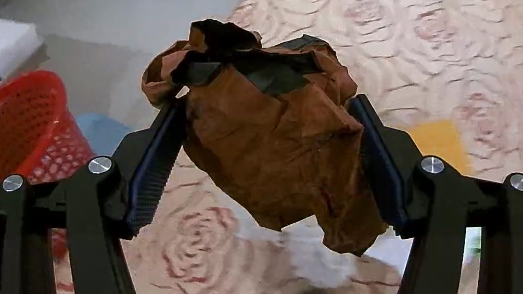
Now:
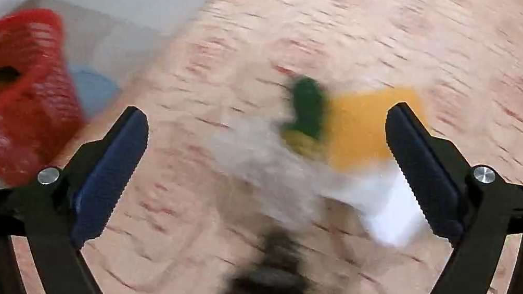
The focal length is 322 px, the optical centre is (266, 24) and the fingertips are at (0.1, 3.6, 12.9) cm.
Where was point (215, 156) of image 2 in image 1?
[240, 217]
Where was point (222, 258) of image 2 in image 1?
out of view
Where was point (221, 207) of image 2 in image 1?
[251, 270]
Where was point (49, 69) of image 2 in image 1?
[55, 134]
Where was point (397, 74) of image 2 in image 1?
[425, 93]
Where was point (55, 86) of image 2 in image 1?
[64, 151]
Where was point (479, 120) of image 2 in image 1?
[517, 132]
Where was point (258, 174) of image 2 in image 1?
[286, 233]
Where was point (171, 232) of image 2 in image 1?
out of view
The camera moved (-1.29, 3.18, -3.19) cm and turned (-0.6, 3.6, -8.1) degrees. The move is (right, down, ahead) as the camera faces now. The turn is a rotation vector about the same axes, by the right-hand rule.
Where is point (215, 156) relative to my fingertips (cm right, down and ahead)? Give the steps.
In image 1: (240, 217)
Lens distortion: too large to triangulate
Estimated depth ≈ 25.0 cm
Right of the camera ≈ -4.3 cm
Down from the camera ≈ 11.0 cm
Offset = (right, down, depth) − fingertips = (-4.3, 11.0, 25.0) − (0.1, 3.6, 12.9) = (-4.4, 7.4, 12.1) cm
Between the fingers? no
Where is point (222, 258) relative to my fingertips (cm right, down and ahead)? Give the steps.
In image 1: out of view, so can't triangulate
Estimated depth ≈ 17.8 cm
Right of the camera ≈ -3.0 cm
Down from the camera ≈ 16.3 cm
Offset = (right, down, depth) − fingertips = (-3.0, 16.3, 17.8) − (0.1, 3.6, 12.9) = (-3.1, 12.7, 4.9) cm
Between the fingers? no
